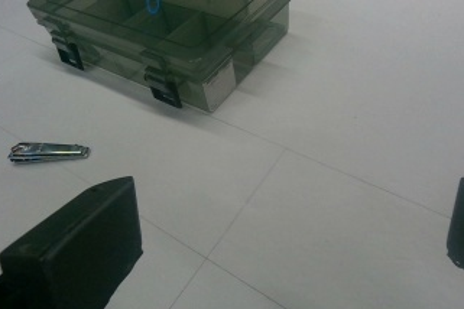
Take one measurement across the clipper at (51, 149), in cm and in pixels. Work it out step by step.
Real size ~ 5.6 cm
Edge pixels: (9, 153), (88, 147)
Apparent size = sqrt((88 - 9)**2 + (153 - 147)**2) = 79 px
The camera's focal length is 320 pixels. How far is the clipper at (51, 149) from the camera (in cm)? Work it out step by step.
Distance = focal length * real size / apparent size = 320 * 5.6 / 79 = 22.7 cm
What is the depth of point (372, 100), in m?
0.245
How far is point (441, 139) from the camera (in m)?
0.219
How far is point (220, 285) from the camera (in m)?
0.174
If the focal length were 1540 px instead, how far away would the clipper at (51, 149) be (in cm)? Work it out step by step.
Distance = focal length * real size / apparent size = 1540 * 5.6 / 79 = 109.2 cm
